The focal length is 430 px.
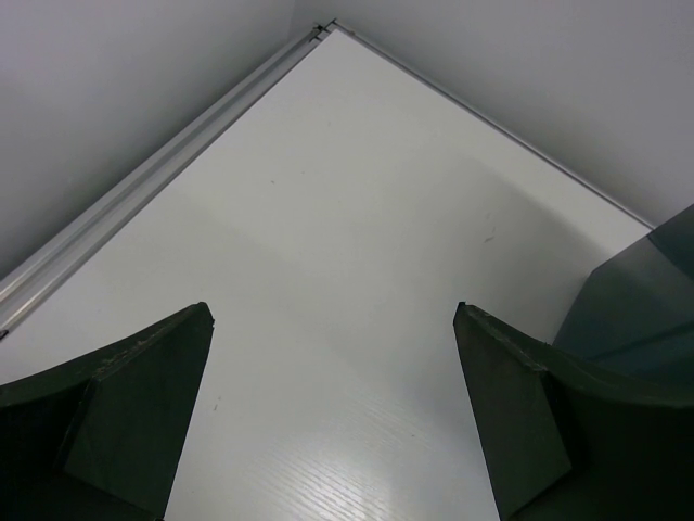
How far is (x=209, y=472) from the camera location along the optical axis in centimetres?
33.6

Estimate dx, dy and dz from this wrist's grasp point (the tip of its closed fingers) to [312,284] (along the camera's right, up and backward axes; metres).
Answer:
(-0.033, -0.006, -0.293)

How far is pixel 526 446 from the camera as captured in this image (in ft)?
0.303

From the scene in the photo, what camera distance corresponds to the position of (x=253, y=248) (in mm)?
441

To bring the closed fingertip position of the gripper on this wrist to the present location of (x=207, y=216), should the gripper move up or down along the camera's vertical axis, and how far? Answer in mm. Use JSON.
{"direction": "up", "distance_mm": 65}

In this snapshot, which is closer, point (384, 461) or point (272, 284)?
point (384, 461)

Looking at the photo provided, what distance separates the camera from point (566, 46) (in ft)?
1.975

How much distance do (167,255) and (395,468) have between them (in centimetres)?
29.1

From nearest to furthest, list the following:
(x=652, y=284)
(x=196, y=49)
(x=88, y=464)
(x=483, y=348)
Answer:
(x=88, y=464) → (x=483, y=348) → (x=652, y=284) → (x=196, y=49)

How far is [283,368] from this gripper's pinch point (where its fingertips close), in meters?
0.263

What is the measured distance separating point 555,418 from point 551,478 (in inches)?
0.48

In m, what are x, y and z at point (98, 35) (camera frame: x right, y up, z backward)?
(-0.242, 0.216, -0.402)

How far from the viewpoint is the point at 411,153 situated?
0.581 metres

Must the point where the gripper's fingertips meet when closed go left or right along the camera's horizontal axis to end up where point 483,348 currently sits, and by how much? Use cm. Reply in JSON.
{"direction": "right", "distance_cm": 4.4}

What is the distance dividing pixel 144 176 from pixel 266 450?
1.041 feet

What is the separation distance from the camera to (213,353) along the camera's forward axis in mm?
380

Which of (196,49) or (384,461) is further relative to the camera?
(196,49)

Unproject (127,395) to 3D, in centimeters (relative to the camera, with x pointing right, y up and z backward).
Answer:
(-5.0, -3.0, -9.4)

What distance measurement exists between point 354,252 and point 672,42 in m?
0.502

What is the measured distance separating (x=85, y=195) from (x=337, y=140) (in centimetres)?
31.0

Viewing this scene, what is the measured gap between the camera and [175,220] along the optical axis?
0.429m

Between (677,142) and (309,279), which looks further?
(677,142)

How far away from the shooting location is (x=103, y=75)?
43.4cm

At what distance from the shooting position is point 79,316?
0.361m

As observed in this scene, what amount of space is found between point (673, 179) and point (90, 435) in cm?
82.9

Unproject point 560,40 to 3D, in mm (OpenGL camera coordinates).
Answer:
(299, 315, -601)

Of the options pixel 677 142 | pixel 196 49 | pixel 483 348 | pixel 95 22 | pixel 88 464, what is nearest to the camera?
pixel 88 464
